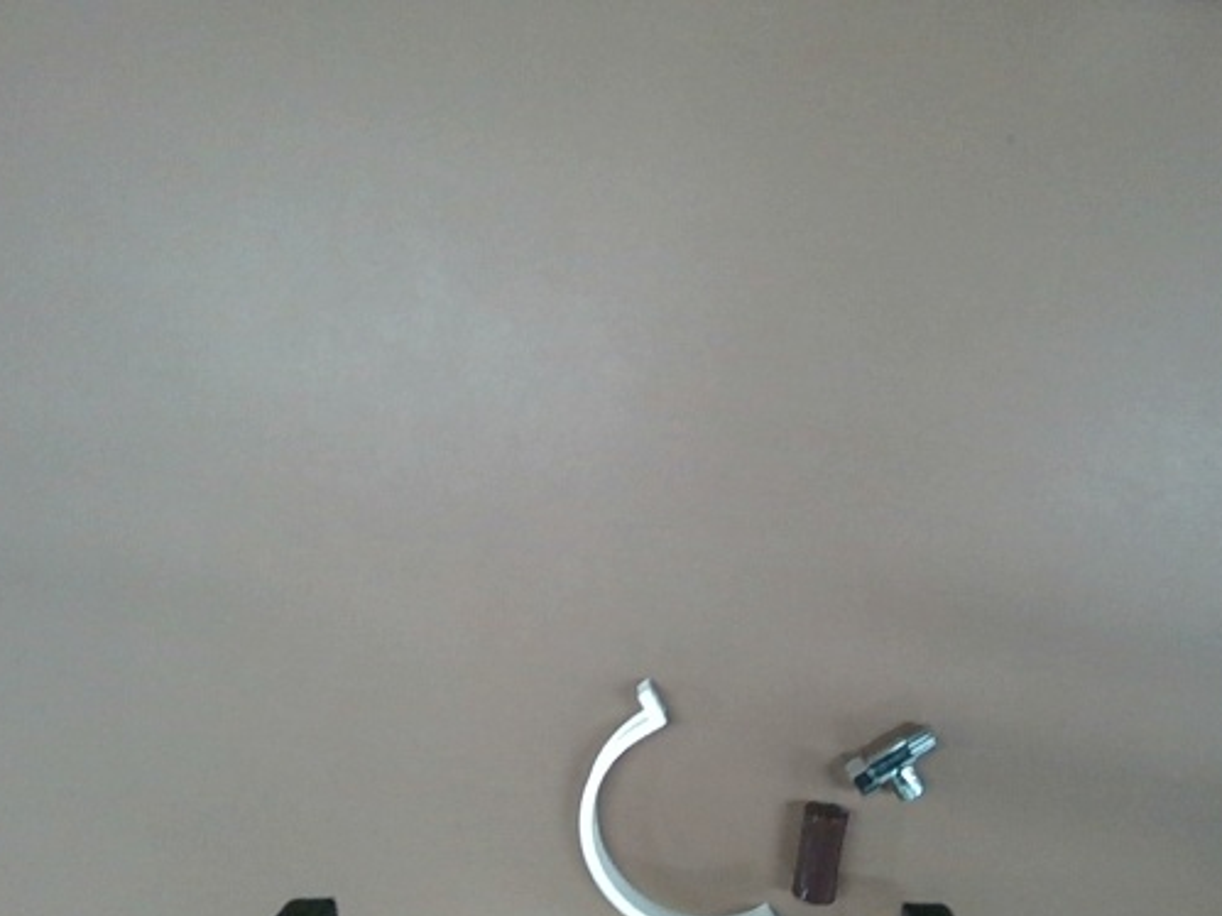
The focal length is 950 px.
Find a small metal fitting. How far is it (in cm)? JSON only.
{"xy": [885, 760], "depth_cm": 60.7}
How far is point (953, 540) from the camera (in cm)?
60.4
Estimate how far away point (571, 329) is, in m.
0.594
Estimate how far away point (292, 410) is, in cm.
60.7
